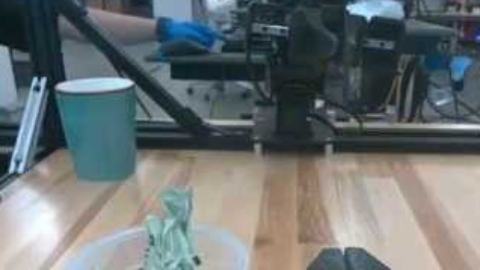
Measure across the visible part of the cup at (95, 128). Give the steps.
Actual size ≈ 8.4 cm
Edges: (64, 128), (135, 128)
Size in pixels = 135 - 64 = 71 px
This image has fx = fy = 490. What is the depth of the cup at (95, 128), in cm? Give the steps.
Depth = focal length × actual size / size in pixels = 490 × 8.4 / 71 = 58.0 cm
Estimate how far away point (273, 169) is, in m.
0.674
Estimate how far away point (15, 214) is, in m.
0.531
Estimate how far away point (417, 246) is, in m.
0.487
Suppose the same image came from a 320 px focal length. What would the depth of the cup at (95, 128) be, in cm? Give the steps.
Depth = focal length × actual size / size in pixels = 320 × 8.4 / 71 = 37.9 cm
